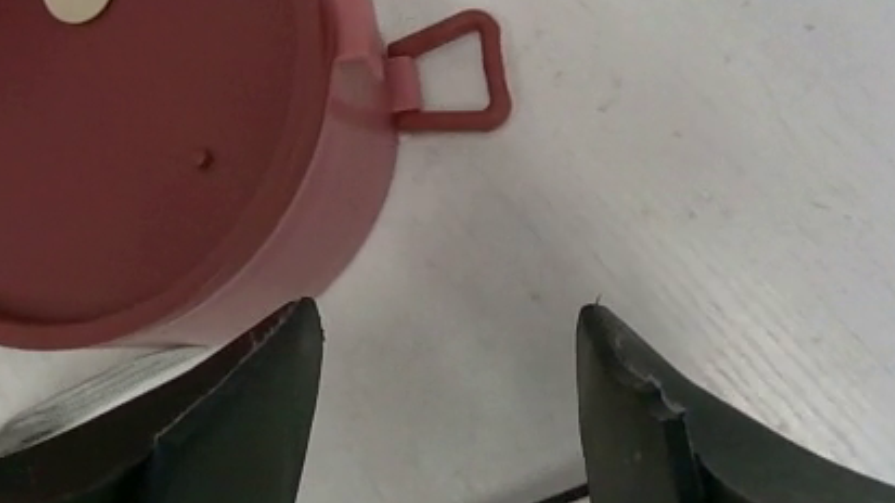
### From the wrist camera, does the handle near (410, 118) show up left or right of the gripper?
left

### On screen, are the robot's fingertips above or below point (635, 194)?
below

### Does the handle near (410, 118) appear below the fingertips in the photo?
no

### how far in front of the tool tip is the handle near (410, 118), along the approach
11.6 centimetres

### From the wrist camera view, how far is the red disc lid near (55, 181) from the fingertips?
13.0 centimetres

